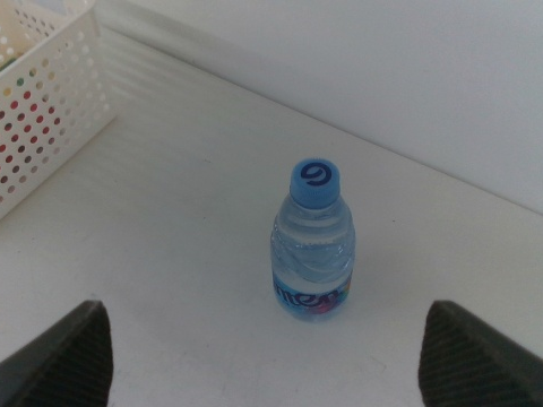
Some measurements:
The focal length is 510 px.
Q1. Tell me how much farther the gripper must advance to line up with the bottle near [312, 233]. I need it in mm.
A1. 218 mm

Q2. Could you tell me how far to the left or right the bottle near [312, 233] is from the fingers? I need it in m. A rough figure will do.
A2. 0.04 m right

